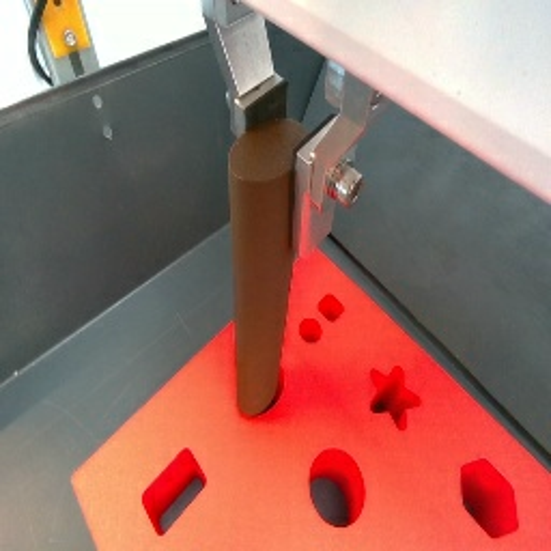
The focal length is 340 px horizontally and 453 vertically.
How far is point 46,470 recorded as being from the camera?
0.255 metres

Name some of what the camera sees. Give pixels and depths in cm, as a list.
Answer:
- peg (259,280): 14.6 cm
- board (259,474): 21.2 cm

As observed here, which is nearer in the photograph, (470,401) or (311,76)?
(470,401)

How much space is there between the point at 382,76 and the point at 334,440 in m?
0.190

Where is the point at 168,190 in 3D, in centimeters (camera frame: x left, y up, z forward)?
(10.0, 6.4, 33.4)

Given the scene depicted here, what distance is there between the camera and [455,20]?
0.061m

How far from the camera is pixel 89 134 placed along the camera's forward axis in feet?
0.901

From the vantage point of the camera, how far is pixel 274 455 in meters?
0.218

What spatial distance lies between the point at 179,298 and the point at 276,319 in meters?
0.197

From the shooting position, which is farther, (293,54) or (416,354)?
(293,54)

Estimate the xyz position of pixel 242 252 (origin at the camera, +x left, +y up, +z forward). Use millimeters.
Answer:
(11, 7, 137)

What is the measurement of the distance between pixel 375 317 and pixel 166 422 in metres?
0.170

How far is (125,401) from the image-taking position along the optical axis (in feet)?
0.934

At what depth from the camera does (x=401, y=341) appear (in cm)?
26.3

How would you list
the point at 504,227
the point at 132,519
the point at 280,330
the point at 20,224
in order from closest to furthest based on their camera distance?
the point at 280,330
the point at 132,519
the point at 20,224
the point at 504,227

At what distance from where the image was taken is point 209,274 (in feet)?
1.164

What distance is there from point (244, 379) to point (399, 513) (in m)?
0.113

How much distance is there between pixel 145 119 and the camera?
299 mm
